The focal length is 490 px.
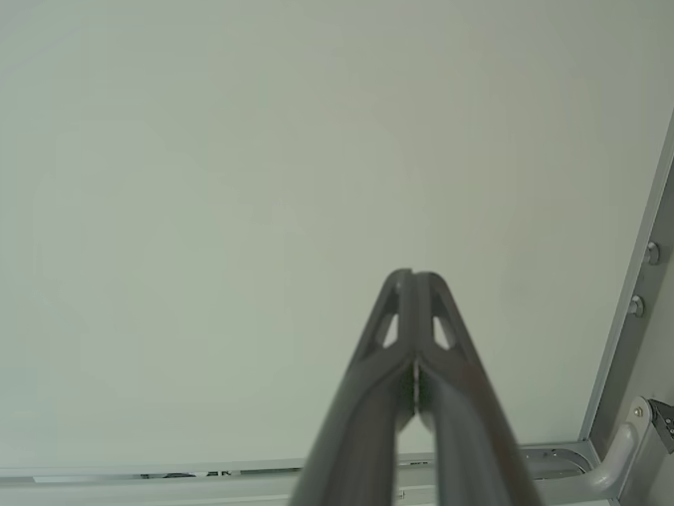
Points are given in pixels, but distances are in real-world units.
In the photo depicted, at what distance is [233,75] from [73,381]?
0.550 meters

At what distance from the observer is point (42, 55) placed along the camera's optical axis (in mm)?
581

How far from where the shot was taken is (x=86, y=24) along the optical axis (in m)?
0.566

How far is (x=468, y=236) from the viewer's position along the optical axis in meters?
0.684

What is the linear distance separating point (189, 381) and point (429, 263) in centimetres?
42.7

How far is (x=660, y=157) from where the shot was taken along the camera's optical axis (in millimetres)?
612

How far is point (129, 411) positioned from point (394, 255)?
513mm

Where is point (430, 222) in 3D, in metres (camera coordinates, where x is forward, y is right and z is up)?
(0.675, 0.131, 0.042)

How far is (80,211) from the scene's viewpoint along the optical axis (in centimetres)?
67.2

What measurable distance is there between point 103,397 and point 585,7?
89.3 cm

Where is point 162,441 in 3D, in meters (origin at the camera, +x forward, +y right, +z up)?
(0.884, -0.296, -0.325)

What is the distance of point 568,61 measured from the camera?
561 mm

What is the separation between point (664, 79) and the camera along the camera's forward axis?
563 millimetres

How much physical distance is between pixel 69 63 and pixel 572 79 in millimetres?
595

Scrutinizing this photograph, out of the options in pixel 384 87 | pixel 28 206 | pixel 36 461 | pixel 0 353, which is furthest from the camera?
pixel 36 461

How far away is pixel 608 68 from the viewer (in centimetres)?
56.1

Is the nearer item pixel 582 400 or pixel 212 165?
pixel 212 165

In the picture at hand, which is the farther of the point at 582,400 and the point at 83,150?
the point at 582,400

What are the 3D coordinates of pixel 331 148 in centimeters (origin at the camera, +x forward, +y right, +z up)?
(62.9, -0.6, 13.3)

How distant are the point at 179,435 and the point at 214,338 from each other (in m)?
0.227

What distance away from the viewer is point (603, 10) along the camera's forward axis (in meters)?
0.531

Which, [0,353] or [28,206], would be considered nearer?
[28,206]

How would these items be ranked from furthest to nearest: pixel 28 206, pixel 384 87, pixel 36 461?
pixel 36 461, pixel 28 206, pixel 384 87
